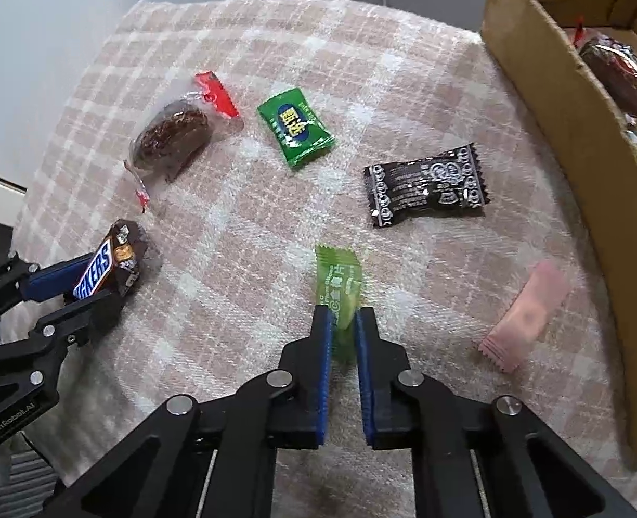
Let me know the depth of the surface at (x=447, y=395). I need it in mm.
~69 mm
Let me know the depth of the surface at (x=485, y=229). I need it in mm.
~123 mm
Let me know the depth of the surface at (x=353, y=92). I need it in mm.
~145 mm
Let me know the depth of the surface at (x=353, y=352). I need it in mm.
~123 mm
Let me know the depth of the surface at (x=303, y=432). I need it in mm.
~67 mm
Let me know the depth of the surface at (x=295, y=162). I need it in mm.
~143 mm
